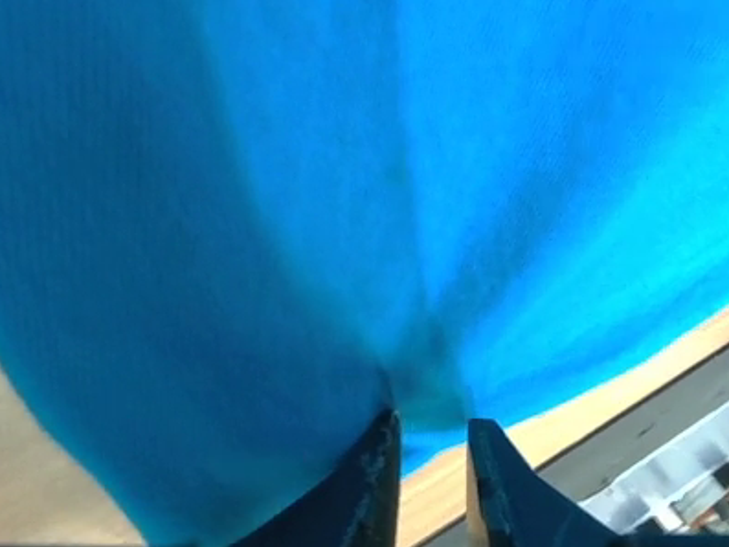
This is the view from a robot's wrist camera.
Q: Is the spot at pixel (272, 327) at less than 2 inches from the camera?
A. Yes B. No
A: B
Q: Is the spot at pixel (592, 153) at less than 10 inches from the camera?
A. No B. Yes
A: B
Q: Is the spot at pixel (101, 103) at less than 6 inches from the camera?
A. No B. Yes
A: B
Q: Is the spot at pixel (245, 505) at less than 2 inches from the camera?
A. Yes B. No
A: B
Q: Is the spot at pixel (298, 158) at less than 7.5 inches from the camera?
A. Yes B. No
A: A
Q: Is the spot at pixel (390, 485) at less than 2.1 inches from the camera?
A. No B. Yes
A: A
